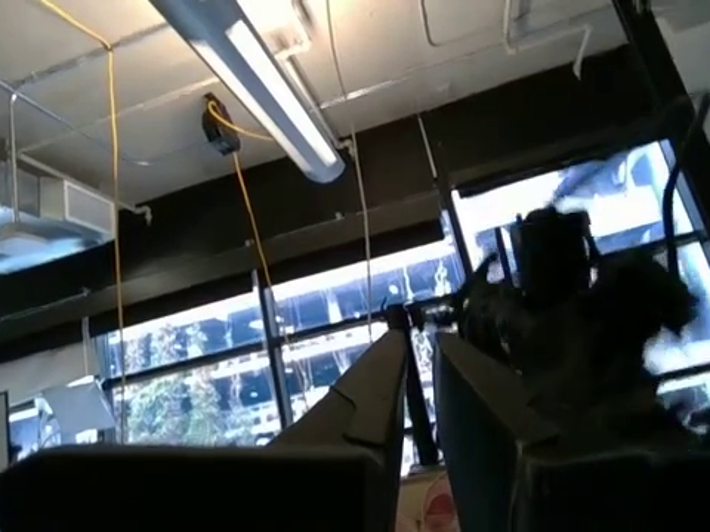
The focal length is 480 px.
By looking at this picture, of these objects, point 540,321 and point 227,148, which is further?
point 227,148

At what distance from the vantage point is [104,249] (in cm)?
362.7

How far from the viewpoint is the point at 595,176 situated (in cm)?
305.8

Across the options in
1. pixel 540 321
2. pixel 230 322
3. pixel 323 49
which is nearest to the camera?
pixel 540 321

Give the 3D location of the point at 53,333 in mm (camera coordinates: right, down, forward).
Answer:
(-2281, 510, 3621)

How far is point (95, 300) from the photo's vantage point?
355.8 cm

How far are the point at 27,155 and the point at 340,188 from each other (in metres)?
2.01

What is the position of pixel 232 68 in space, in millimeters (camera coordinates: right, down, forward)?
(-382, -618, 1503)

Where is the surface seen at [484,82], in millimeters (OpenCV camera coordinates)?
(851, -1211, 3139)

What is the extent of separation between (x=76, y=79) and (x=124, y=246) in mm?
1371

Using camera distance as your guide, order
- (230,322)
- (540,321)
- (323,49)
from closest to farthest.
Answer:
(540,321)
(323,49)
(230,322)

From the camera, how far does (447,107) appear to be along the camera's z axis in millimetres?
3278

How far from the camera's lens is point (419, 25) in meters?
2.63

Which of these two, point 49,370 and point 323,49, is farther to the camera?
point 49,370

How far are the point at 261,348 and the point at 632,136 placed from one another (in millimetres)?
2811

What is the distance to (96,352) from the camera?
140.47 inches

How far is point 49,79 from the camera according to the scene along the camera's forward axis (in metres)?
2.57

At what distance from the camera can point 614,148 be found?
298.4 cm

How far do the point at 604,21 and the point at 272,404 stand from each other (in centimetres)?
319.3

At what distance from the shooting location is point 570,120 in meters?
3.07

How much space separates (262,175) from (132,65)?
3.740 ft

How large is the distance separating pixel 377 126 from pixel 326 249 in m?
0.93
